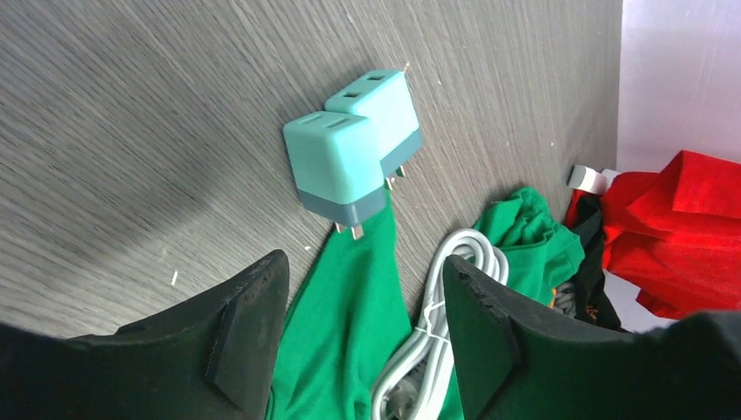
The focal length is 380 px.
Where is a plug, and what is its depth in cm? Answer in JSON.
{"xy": [330, 137], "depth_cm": 15.3}
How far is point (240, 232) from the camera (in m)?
0.18
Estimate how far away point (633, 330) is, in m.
0.86
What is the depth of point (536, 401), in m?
0.07
